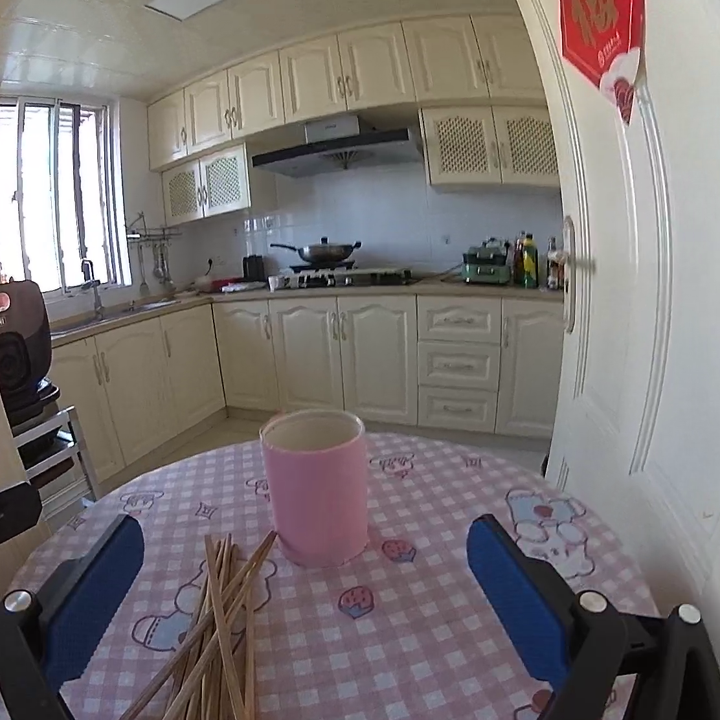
Question: Tell me if the cup would slide into a 9.8 centimetres opening without touching the sides. (yes/no)
Answer: yes

Question: I need the length of the cup. [cm]
Answer: I'd guess 13.2 centimetres.

Question: Which one is deeper in the image, the chopsticks or the black appliance?
Answer: The black appliance is more distant.

Question: What distance separates the cloth from the camera in cm?
Answer: Estimated at 23.0 centimetres.

